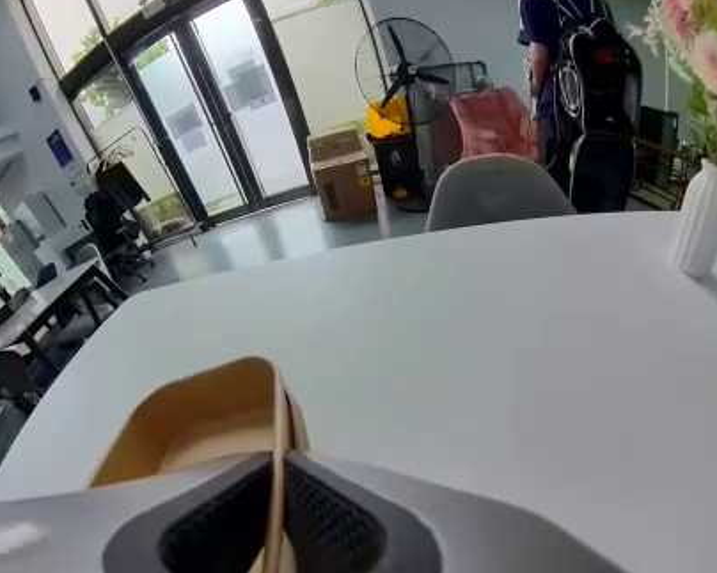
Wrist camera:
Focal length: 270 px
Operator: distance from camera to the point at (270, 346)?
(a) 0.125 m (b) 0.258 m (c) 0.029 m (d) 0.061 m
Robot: b
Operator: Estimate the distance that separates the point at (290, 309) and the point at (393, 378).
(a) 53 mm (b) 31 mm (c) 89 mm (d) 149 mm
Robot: d
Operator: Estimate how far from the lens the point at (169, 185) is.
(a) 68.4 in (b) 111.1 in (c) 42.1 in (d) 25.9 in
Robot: b
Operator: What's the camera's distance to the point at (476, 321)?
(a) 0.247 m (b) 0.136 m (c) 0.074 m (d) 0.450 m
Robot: a
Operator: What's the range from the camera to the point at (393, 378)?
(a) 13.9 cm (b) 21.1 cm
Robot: b
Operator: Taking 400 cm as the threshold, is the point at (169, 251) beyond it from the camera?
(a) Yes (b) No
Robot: b
